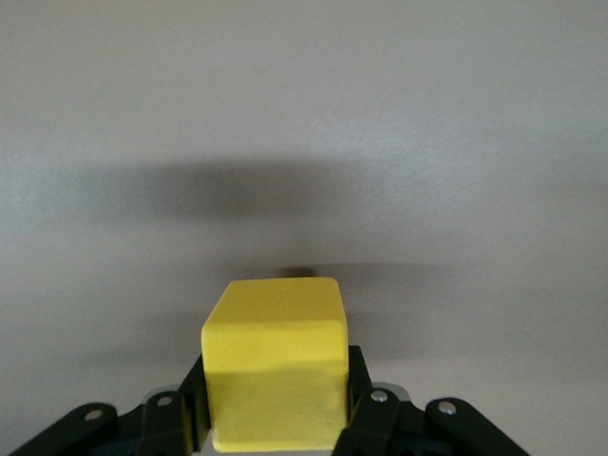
1. Depth check: is the spot at [131, 285] in front of the block at [276, 375] from the camera's point of view?
no
2. Tell me how far it is between the block at [276, 375] and the spot at [161, 120]. (in centimeters) Leave out the unit.
13.3
3. How long would a straight line from the spot at [44, 299] to the spot at [393, 191] be? (in centimeters) Leave out the unit.
19.2
4. I'd like the distance from the camera to the spot at [44, 299]. (in centimeters) Leave out the unit.
19.4
5. The spot at [499, 200] is how far from the camera? (in centimeters) Leave out the unit.
18.3
6. the depth at the spot at [161, 120]? (in centimeters) Leave out the unit.
18.1
7. In the actual world, the spot at [499, 200] is how far from the spot at [355, 305]? (in centimeters) Leave out the unit.
9.0
8. Tell me how far into the scene the spot at [355, 305] sits, measured from the camera. (in centimeters) Leave out the unit.
19.1
